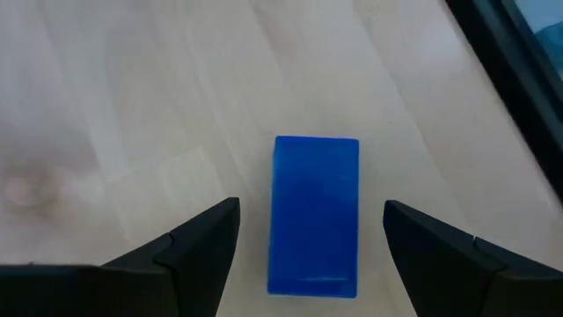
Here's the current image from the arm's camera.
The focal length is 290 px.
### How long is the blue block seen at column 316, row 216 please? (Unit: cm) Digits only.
6.1

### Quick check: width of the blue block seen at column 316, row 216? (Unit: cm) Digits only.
3.4

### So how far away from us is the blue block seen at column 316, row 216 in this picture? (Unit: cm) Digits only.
11.2

